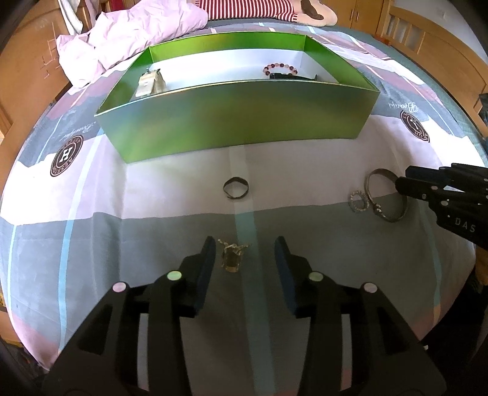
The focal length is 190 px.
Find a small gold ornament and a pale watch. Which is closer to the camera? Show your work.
Small gold ornament: pixel (231, 259), depth ≈ 13.0 cm
Pale watch: pixel (149, 83), depth ≈ 16.0 cm
Compare the depths: 13.0 < 16.0
Answer: small gold ornament
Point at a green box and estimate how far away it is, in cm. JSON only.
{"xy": [238, 121], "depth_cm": 15.6}
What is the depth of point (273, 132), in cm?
17.3
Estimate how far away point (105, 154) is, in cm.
17.9
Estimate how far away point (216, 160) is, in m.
0.174
